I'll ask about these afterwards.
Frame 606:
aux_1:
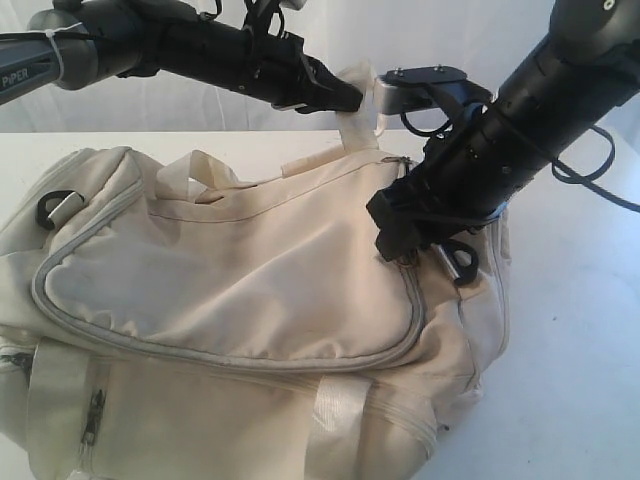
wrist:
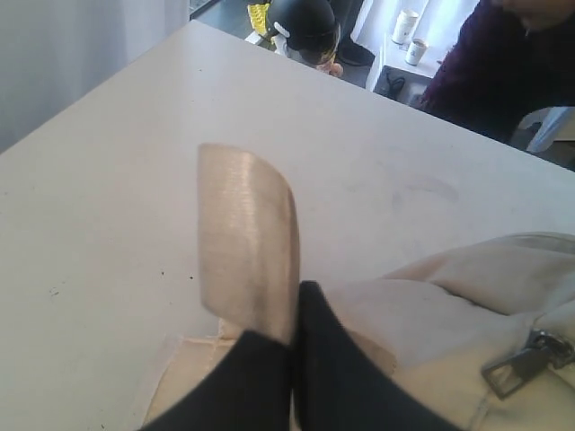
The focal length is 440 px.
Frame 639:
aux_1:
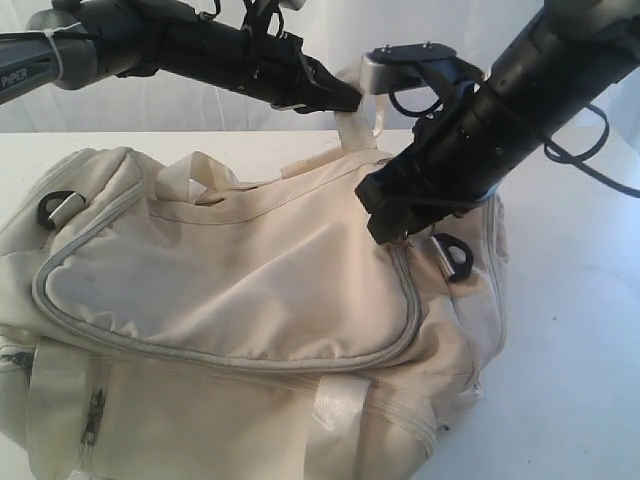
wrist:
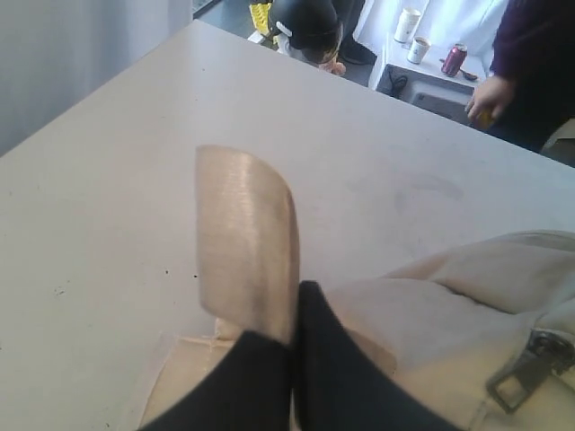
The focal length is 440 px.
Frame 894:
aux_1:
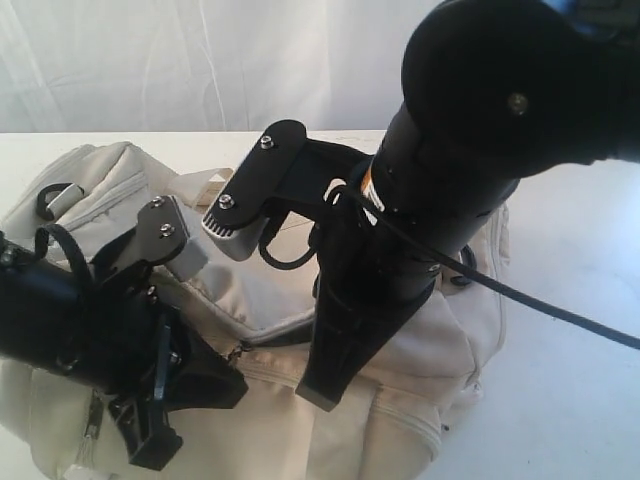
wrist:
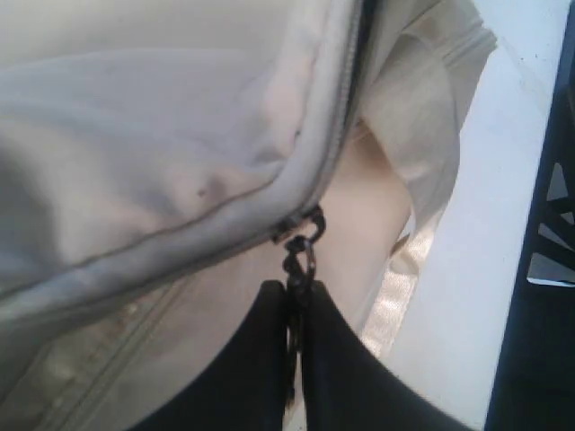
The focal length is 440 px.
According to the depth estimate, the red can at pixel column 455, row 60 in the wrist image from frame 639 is 92 inches from the camera.
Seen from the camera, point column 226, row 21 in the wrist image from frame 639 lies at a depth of 109 inches.
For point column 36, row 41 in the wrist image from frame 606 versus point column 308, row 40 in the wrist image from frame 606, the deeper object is point column 308, row 40 in the wrist image from frame 606.
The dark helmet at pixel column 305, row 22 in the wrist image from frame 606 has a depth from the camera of 74 inches.
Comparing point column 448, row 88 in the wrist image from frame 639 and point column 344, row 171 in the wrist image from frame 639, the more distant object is point column 448, row 88 in the wrist image from frame 639.
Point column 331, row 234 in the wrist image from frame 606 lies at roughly 18 inches from the camera.
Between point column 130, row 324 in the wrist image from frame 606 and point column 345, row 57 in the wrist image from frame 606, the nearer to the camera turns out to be point column 130, row 324 in the wrist image from frame 606.
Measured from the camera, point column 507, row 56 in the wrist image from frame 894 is 14 inches away.
